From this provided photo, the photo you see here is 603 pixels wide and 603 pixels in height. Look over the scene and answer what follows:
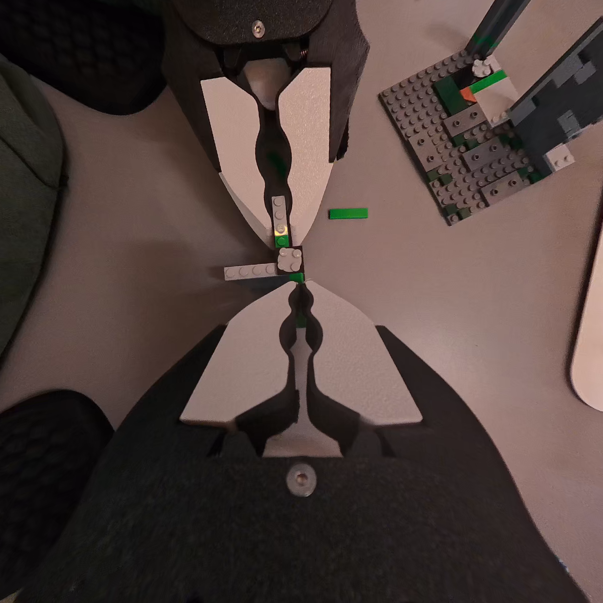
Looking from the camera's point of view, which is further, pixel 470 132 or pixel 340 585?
pixel 470 132

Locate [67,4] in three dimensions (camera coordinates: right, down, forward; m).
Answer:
(-0.193, -0.245, 0.208)

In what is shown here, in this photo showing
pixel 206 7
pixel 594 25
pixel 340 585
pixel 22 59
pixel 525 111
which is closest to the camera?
pixel 340 585

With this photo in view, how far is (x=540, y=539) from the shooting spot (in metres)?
0.045

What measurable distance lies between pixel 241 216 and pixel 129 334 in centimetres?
14.0

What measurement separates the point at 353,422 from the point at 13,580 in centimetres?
32.1

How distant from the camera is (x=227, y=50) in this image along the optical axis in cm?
12.0

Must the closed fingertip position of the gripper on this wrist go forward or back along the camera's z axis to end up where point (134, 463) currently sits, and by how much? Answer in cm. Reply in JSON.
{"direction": "back", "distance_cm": 8.9}

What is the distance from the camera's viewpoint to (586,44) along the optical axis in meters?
0.150

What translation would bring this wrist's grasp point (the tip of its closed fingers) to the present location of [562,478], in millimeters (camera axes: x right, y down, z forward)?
(208, 150, 58)

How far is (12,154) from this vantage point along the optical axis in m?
0.179

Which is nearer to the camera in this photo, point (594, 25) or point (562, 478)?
point (594, 25)

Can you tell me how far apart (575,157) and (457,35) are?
0.144 metres

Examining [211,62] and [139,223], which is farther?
[139,223]

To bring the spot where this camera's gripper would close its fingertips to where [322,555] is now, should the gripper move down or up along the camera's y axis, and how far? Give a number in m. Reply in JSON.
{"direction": "down", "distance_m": 0.049}

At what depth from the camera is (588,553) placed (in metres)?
0.199

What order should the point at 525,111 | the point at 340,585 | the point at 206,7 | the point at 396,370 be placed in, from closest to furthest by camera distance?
the point at 340,585 < the point at 396,370 < the point at 206,7 < the point at 525,111

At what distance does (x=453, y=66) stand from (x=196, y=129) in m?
0.228

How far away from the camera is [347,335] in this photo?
91 mm

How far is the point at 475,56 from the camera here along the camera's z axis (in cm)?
21.1

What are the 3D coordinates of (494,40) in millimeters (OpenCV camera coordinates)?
(151, -204, 198)

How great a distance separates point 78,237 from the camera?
221mm

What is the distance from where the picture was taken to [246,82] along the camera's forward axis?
140 mm

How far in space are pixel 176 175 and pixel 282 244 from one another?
144mm

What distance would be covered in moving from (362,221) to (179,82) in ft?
0.491

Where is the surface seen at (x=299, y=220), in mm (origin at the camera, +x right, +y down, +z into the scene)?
(-1, -50, 155)

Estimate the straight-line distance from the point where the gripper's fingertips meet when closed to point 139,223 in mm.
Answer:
171
